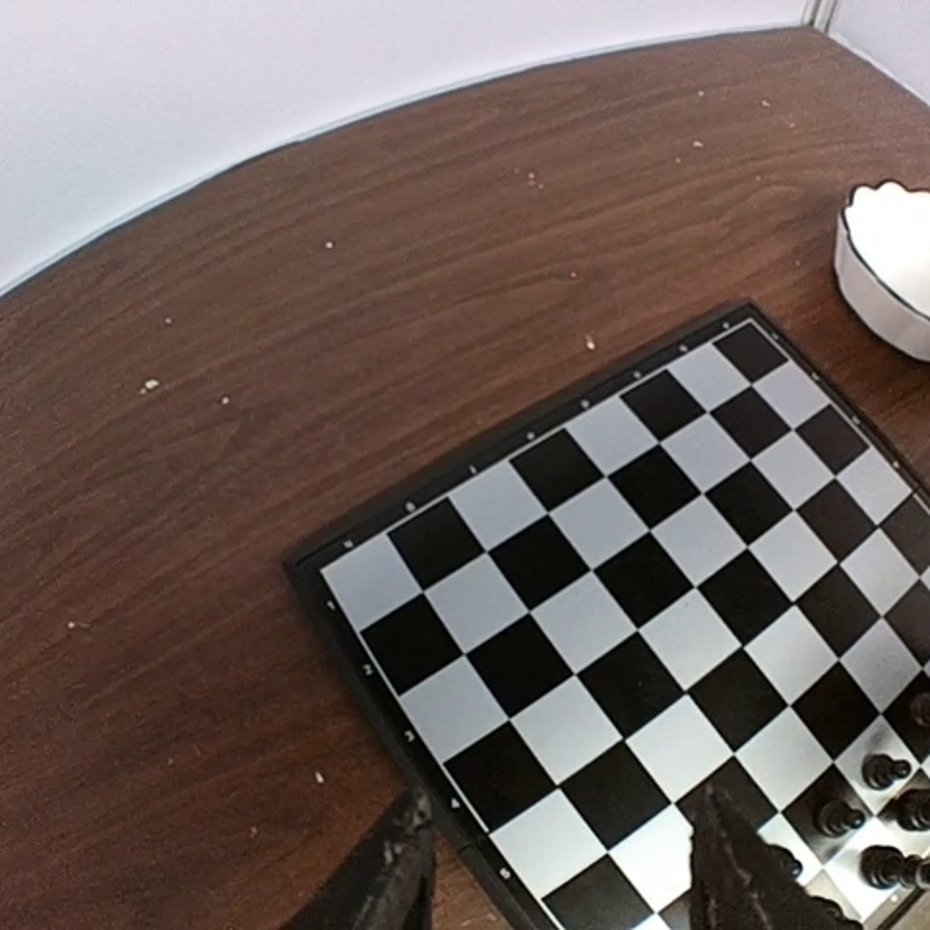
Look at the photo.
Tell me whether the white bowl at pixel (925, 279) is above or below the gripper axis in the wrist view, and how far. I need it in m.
up: 0.056
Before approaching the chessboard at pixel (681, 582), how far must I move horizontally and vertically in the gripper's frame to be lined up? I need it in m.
right: 0.049; down: 0.062
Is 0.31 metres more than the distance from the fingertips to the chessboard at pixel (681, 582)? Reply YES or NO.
YES.
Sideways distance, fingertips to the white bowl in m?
right: 0.246
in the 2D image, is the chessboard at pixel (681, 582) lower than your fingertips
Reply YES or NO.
NO.
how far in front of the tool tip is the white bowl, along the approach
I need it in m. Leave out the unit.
0.347
